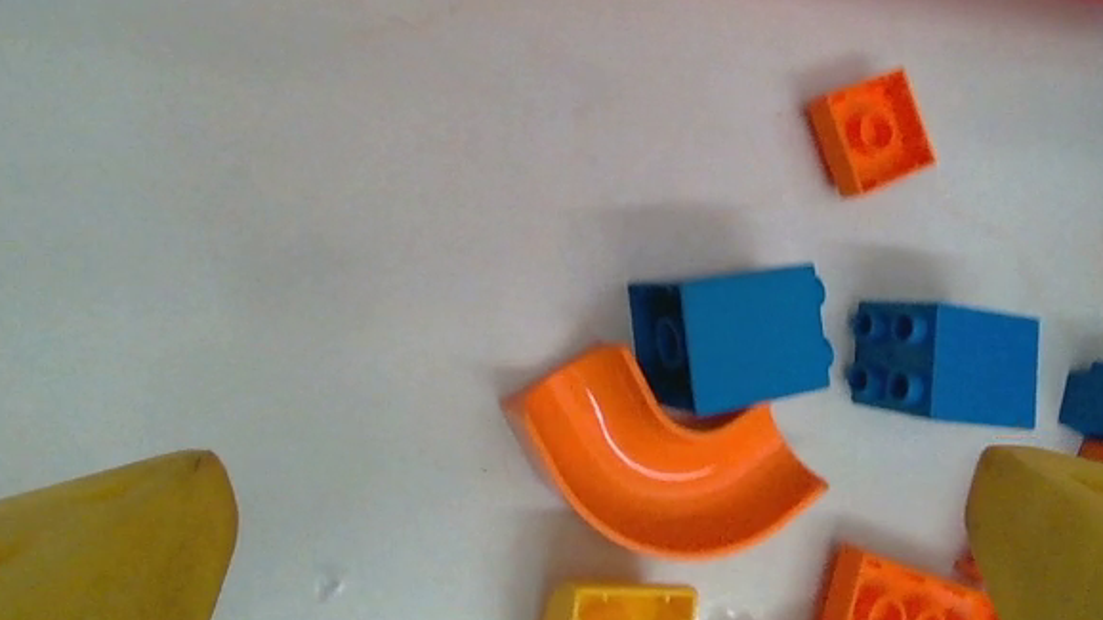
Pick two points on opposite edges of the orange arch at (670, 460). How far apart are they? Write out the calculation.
Actual size ≈ 6.3 cm
Edge pixels: (588, 350), (738, 550)
Size in the image = √((738 − 588)² + (550 − 350)²) = 250 px
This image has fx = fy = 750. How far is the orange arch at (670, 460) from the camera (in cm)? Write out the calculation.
Depth = focal length × actual size ÷ size in the image = 750 × 6.3 ÷ 250 = 18.9 cm
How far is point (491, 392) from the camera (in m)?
0.19
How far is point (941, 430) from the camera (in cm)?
23.5
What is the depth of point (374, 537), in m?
0.17
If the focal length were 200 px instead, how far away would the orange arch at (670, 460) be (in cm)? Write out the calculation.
Depth = focal length × actual size ÷ size in the image = 200 × 6.3 ÷ 250 = 5.0 cm
